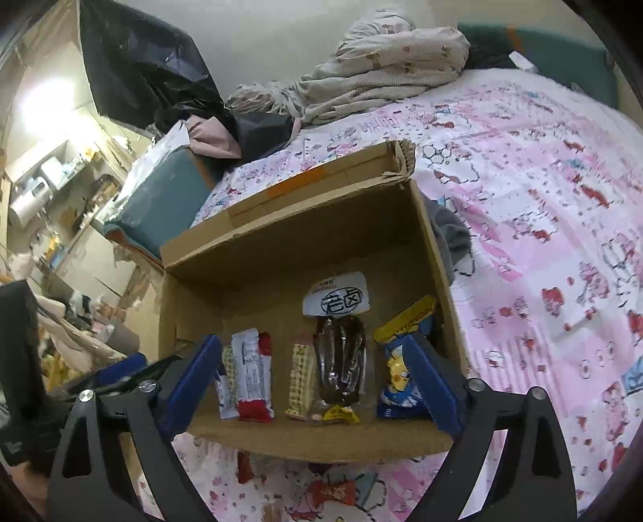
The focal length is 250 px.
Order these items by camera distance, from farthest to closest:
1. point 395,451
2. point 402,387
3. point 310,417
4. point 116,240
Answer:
point 116,240, point 310,417, point 402,387, point 395,451

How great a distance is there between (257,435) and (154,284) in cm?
70.4

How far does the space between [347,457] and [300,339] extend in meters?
0.149

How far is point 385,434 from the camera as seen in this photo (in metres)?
0.145

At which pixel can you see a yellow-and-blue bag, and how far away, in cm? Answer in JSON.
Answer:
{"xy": [398, 374], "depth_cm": 16.7}

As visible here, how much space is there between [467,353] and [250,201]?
0.368m

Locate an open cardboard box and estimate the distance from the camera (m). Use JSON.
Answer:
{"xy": [225, 289], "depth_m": 0.323}

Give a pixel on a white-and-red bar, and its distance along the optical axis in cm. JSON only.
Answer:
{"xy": [253, 378], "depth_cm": 24.0}

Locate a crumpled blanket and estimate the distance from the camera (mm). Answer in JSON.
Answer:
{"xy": [382, 68], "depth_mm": 613}

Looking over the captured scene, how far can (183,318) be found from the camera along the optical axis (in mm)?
264

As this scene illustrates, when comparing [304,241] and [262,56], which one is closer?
[304,241]

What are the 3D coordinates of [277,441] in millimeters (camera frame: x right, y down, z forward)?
(-27, 141, 163)

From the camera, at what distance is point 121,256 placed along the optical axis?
73.7 centimetres

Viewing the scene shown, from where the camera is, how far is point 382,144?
0.299m

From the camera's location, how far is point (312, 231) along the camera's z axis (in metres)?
0.215

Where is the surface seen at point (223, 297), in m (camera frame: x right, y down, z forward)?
(-0.123, 0.042, 0.331)

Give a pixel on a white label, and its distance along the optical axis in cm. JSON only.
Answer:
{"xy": [336, 295], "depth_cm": 25.6}

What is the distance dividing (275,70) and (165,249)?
1.454 metres

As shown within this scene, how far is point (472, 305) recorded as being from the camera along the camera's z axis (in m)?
0.212

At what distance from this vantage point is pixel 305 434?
0.582ft

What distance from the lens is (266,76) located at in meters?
1.166

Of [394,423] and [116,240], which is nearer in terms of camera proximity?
[394,423]
